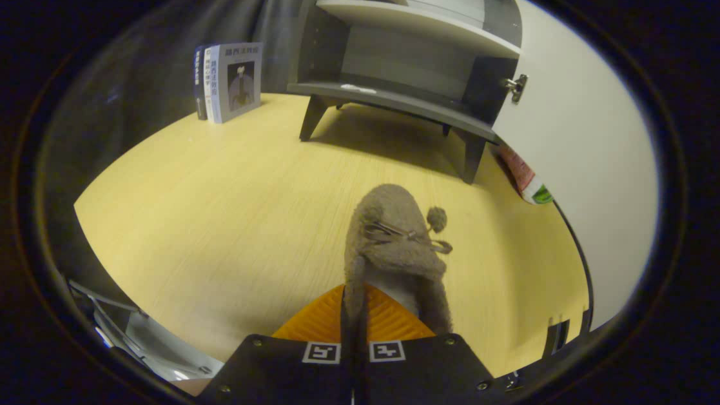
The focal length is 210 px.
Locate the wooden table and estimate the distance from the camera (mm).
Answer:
[227, 224], 225 mm

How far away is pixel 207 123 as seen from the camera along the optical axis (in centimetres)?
40.0

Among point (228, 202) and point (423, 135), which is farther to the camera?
point (423, 135)

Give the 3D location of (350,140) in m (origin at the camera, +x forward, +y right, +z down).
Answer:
(0.402, -0.017, -0.140)

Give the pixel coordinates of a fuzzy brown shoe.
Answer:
[396,249]

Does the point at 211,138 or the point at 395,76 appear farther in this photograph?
the point at 395,76

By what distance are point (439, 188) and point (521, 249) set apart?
0.635 ft

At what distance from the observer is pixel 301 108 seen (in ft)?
1.654

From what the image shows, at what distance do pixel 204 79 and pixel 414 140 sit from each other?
1.748ft

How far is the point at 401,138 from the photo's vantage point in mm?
446

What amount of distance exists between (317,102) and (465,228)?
1.100 ft

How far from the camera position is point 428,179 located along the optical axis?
13.84 inches

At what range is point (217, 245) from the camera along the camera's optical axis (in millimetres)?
201

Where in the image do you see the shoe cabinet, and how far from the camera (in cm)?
(401,62), 45.2 cm

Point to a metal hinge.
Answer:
(515, 87)

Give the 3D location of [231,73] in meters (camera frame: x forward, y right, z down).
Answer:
(0.331, -0.294, -0.346)

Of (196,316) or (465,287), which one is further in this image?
(465,287)

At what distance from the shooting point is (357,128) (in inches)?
17.64

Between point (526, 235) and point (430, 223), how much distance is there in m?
0.212

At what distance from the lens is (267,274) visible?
193mm

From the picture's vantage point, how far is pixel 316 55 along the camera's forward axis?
0.289 meters

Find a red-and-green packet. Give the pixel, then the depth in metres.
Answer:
(527, 178), 0.387 metres
